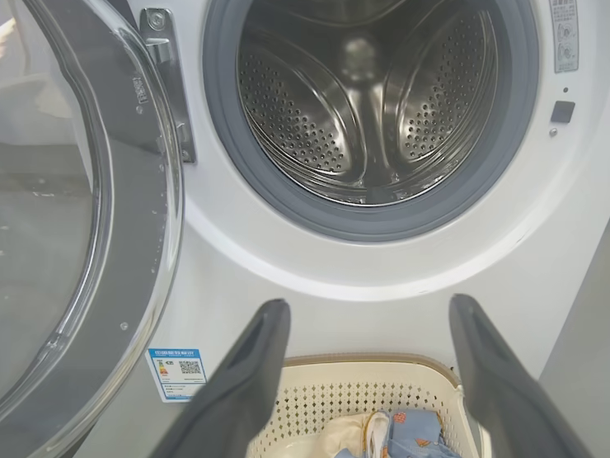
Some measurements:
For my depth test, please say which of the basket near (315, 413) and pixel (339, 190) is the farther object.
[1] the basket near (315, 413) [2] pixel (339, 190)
[1]
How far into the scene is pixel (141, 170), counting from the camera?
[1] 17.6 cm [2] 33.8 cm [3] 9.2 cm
[2]
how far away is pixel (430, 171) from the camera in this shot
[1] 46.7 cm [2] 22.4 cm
[1]
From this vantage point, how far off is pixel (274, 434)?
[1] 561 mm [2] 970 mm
[1]
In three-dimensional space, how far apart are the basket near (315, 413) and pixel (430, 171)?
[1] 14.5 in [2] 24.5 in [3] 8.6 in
[1]
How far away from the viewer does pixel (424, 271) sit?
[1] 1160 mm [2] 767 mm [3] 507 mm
[3]
